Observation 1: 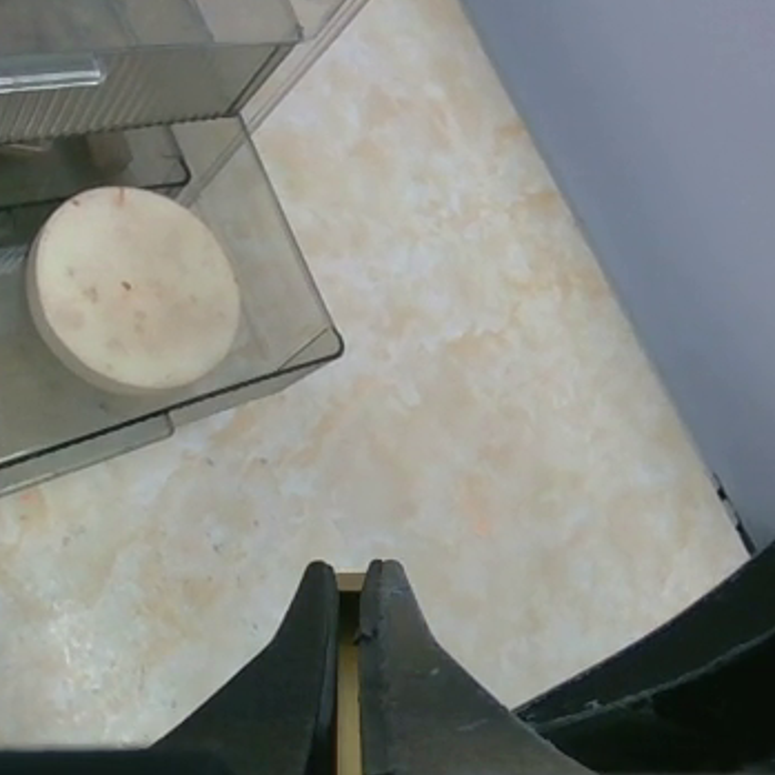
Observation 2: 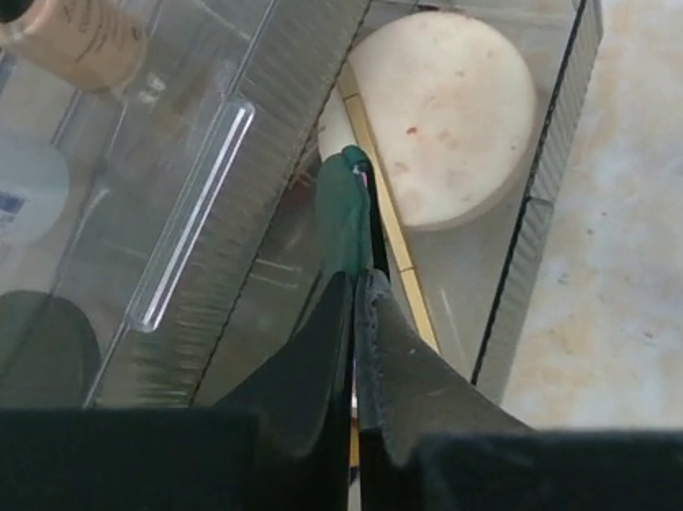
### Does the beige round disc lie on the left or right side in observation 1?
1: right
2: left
2: left

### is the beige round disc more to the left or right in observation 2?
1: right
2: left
1: right

